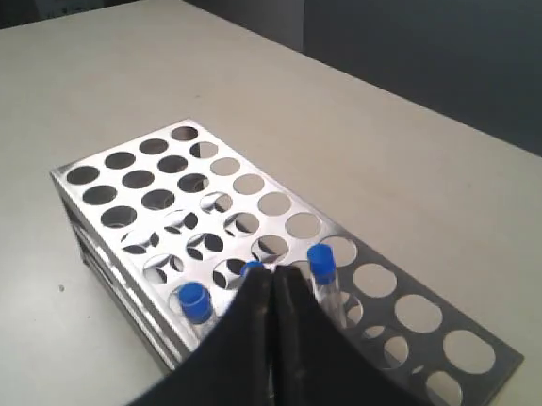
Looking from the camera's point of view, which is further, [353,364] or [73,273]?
[73,273]

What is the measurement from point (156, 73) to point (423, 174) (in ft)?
1.252

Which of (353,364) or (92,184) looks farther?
(92,184)

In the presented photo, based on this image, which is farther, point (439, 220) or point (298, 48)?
point (298, 48)

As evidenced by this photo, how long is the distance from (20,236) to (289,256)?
25.2cm

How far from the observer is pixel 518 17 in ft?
2.277

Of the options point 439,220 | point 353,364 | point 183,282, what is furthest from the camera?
point 439,220

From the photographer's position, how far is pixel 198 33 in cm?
74.9

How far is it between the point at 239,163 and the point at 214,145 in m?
0.032

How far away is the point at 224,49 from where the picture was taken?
2.282 feet

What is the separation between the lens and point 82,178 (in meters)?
0.310

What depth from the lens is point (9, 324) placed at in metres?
0.322

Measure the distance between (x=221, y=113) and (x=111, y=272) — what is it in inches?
11.70

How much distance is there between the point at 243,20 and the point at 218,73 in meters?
0.762

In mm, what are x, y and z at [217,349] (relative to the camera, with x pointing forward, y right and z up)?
(80, -9, -24)

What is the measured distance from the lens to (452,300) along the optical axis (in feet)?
1.105

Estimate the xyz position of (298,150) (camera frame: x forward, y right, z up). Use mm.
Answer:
(484, 29, 55)

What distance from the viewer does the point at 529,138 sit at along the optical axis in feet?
2.505

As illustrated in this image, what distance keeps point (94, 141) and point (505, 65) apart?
638 millimetres

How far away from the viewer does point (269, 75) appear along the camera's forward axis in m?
0.625

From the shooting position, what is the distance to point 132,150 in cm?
33.1

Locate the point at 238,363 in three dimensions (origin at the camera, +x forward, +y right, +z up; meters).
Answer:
(0.076, -0.005, -0.025)

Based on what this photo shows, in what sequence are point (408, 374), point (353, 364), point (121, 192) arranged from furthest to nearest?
point (121, 192), point (408, 374), point (353, 364)
